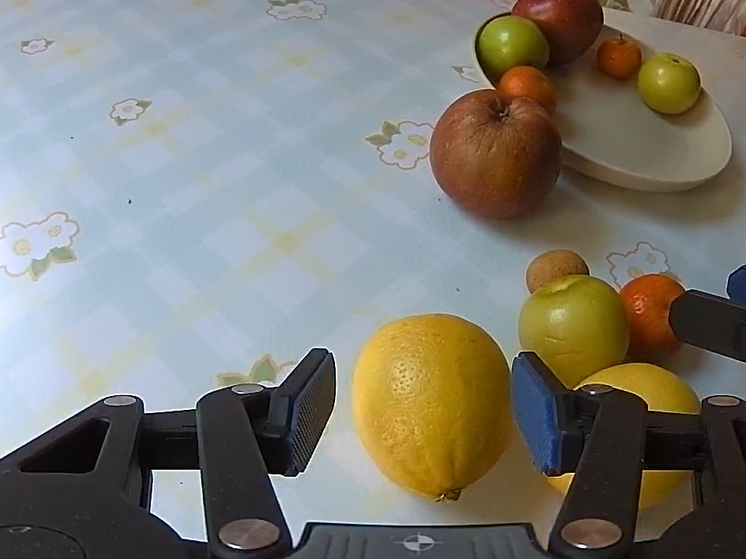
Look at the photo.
If a horizontal line swept down the image from its top edge, which would it touch first, the large yellow citrus at (433, 420) or the red apple at (493, 144)?
(a) the large yellow citrus (b) the red apple
-> b
With y measured downward from the top of the image, whose center has the lower y number, the large yellow citrus at (433, 420) or the red apple at (493, 144)?
(a) the large yellow citrus (b) the red apple
-> b
To move the view from the green apple at (666, 80) over to the large yellow citrus at (433, 420), should the camera pan right or left?
(a) right (b) left
-> b
When painting this scene from back to front, would the large yellow citrus at (433, 420) be painted before the green apple at (666, 80)?
(a) no (b) yes
-> a
Does the green apple at (666, 80) fail to be nearer the lens than the large yellow citrus at (433, 420)?
(a) no (b) yes
-> b
If some code reports x(the green apple at (666, 80)) < x(the large yellow citrus at (433, 420)) for this photo, which way across the image, right or left, does its x-axis run?
(a) right (b) left
-> b
